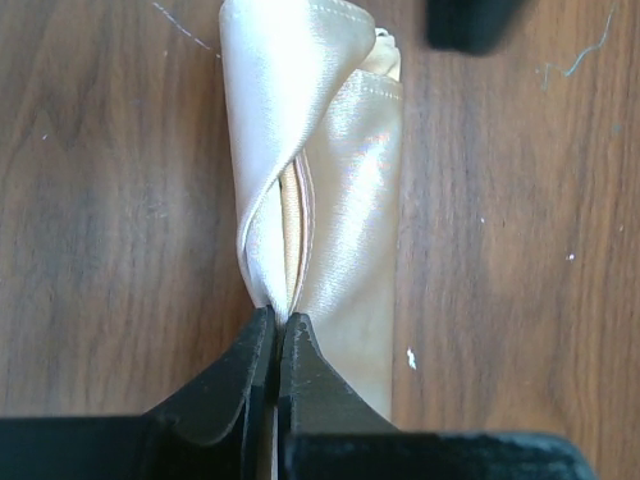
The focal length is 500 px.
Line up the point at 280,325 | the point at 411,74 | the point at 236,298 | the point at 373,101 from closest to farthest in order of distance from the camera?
the point at 280,325 < the point at 373,101 < the point at 236,298 < the point at 411,74

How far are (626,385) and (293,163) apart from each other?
194 mm

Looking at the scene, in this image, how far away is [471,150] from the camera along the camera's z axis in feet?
0.718

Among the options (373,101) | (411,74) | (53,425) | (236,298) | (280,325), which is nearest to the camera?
(53,425)

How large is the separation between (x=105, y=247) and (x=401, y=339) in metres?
0.123

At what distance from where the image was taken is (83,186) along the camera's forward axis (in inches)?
7.23

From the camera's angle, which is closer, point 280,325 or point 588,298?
point 280,325

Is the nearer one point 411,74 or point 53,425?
point 53,425

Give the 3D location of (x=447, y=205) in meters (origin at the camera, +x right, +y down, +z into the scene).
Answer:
(0.055, -0.015, 0.215)

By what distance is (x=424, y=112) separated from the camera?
215 mm

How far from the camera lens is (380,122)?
0.174 metres

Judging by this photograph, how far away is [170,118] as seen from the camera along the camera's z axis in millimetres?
192

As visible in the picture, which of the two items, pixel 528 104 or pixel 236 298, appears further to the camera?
pixel 528 104

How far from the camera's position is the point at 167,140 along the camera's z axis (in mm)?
191

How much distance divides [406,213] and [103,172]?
12.1 centimetres

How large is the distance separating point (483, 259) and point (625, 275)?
0.074m

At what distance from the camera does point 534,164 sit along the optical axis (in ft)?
0.739

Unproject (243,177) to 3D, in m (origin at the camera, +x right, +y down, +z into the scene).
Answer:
(-0.022, -0.018, 0.147)

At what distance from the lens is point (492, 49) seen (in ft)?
0.732

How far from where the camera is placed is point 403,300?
0.209 metres

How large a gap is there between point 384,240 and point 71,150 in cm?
12.0

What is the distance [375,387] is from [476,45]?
154 millimetres

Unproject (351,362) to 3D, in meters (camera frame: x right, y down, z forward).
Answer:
(0.010, 0.041, 0.167)
